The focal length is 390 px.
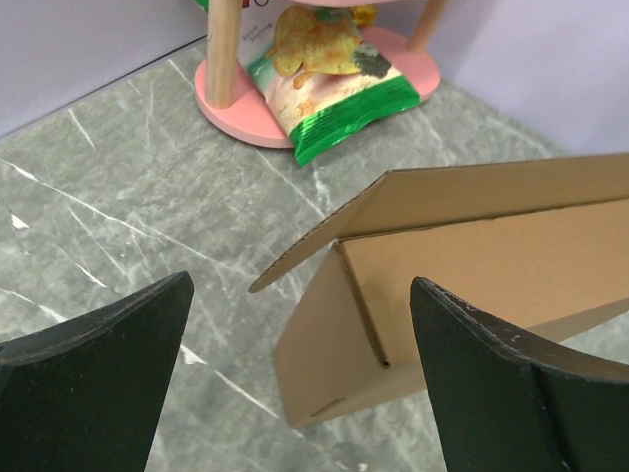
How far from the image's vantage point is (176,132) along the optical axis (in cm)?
44.6

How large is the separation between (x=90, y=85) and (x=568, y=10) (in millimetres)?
651

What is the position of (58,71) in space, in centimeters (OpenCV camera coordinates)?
(-27.5, -17.7, 41.8)

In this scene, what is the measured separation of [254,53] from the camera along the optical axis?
440 mm

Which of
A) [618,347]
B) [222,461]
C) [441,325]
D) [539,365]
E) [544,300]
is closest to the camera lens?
[539,365]

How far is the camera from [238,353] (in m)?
0.33

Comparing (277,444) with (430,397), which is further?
(277,444)

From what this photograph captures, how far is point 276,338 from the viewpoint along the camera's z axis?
0.34m

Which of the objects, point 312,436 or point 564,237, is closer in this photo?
point 564,237

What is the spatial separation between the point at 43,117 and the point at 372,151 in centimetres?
37.9

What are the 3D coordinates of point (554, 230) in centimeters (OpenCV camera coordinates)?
(13.4, -0.3, 21.6)

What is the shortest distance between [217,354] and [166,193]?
0.17 metres

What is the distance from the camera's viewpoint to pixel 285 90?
0.42 metres

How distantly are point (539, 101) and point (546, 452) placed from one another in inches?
28.55

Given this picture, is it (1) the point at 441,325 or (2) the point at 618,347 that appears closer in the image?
(1) the point at 441,325

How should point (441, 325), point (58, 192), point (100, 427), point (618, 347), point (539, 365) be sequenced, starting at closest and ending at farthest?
point (539, 365) → point (100, 427) → point (441, 325) → point (58, 192) → point (618, 347)

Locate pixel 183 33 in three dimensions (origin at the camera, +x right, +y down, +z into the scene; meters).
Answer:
(-0.183, -0.283, 0.544)

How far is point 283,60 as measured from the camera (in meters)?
0.42

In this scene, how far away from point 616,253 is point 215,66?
37.6 cm

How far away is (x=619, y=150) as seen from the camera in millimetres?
635

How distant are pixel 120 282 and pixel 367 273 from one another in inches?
9.89

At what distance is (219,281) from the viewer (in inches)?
14.09

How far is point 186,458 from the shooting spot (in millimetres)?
277
